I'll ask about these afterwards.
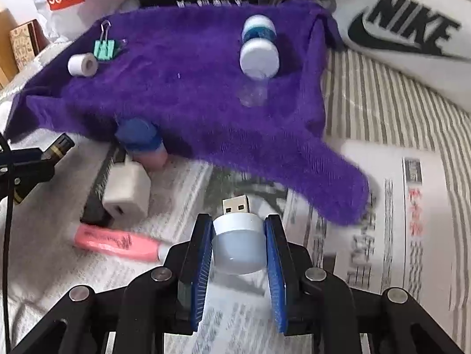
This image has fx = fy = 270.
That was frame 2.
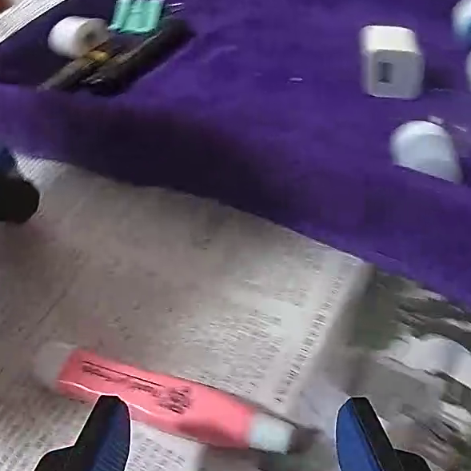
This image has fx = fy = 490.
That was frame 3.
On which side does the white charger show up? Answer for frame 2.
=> left
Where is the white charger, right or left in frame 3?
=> right
